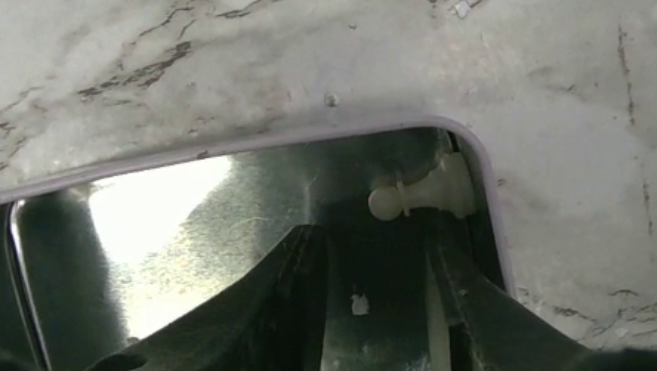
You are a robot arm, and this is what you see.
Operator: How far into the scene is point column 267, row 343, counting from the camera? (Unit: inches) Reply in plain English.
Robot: Point column 267, row 343 appears at a camera distance of 3.5 in.
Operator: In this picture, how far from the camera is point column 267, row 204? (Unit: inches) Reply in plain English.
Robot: The estimated depth of point column 267, row 204 from the camera is 6.6 in.
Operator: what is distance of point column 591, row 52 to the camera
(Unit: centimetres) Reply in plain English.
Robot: The distance between the lens and point column 591, row 52 is 15.6 cm.
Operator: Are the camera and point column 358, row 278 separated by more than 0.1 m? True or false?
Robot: true
